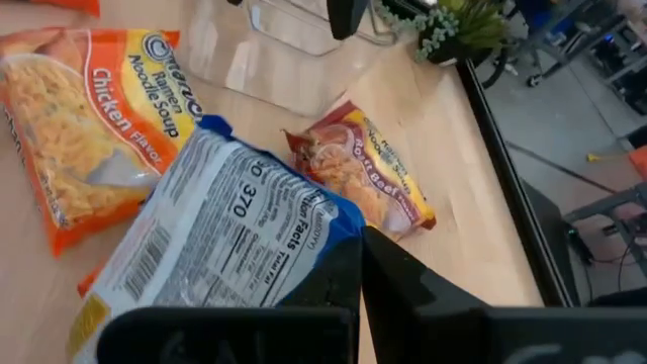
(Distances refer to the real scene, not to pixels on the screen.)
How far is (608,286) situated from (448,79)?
2.527m

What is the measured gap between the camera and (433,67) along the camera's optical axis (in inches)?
20.50

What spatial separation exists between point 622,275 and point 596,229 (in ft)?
1.235

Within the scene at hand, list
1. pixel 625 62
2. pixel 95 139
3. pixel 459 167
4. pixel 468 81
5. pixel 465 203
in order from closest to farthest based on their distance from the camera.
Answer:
pixel 95 139, pixel 465 203, pixel 459 167, pixel 468 81, pixel 625 62

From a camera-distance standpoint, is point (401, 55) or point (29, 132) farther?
point (401, 55)

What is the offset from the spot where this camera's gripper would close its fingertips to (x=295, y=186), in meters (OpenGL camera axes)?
(-0.021, 0.018, -0.004)

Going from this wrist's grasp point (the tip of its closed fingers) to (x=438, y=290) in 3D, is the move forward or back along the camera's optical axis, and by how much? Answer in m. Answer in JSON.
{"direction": "back", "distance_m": 0.046}

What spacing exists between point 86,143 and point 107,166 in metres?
0.017

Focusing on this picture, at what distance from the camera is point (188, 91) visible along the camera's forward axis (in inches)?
9.05

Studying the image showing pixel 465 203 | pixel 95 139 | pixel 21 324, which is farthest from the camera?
pixel 465 203

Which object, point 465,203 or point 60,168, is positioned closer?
point 60,168

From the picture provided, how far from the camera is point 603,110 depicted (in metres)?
4.282

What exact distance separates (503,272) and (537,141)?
119.16 inches

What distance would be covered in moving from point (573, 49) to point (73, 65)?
4.150 metres

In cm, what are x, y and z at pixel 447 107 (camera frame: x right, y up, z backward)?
(17.8, 11.1, -47.6)

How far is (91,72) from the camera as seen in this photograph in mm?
197

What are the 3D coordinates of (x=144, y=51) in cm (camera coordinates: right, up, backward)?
(-12.5, 9.1, -22.4)

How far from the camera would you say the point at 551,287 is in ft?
1.185

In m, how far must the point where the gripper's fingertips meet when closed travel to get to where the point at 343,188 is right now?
0.141

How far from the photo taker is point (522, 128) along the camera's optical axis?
281.6 cm

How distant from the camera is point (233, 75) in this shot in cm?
30.0

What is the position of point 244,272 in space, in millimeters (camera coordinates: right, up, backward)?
(-28, -30, -112)

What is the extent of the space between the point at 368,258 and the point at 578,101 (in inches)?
205.42

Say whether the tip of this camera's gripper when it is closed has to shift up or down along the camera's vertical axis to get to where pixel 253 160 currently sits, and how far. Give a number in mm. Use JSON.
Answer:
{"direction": "up", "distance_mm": 27}

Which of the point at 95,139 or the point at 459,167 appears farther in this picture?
the point at 459,167

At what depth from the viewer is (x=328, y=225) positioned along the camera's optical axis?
0.337ft

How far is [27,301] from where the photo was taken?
0.159 m
